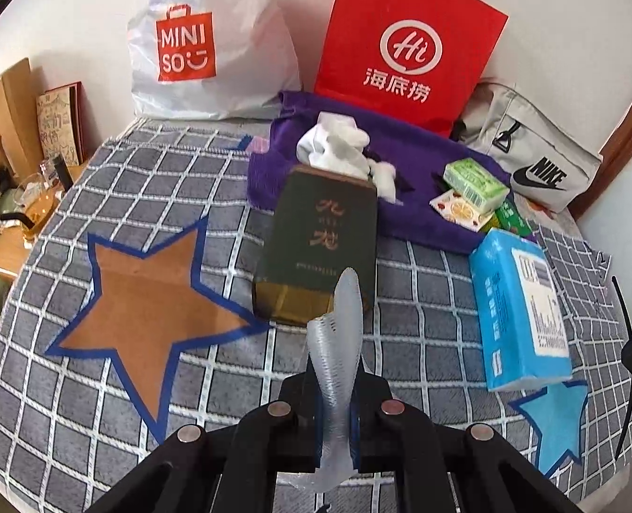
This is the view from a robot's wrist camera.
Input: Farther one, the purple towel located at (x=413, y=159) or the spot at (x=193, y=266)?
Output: the purple towel located at (x=413, y=159)
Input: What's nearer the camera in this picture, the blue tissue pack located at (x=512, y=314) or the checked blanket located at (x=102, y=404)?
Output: the checked blanket
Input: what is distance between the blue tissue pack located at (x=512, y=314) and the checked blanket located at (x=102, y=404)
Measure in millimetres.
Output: roughly 342 mm
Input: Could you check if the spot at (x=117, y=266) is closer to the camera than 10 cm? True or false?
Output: false
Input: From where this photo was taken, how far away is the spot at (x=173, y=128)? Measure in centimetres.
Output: roughly 33.7 cm
